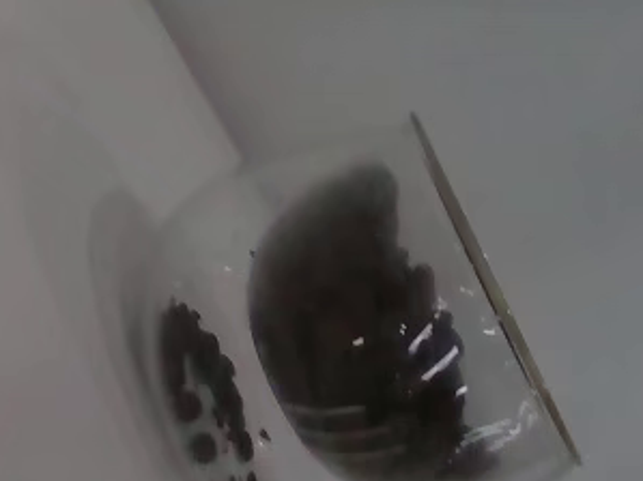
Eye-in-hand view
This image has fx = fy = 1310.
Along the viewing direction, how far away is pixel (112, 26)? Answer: 42.0 cm
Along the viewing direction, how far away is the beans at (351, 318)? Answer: 27.1 cm
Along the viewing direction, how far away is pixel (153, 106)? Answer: 42.6 cm
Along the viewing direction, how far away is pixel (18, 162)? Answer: 27.5 cm
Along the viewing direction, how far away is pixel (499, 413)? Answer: 27.3 cm
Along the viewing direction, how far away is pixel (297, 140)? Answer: 56.1 cm
